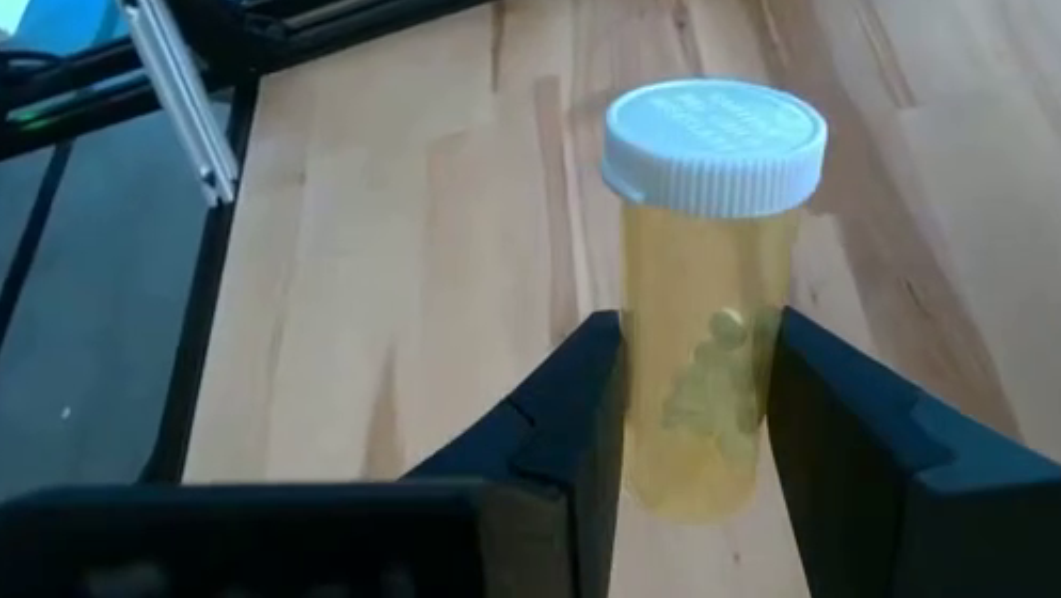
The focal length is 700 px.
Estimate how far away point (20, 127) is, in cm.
53.0
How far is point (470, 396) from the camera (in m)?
0.340
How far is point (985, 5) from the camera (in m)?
0.364
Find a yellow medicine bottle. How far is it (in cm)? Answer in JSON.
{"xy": [716, 142], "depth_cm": 7.9}
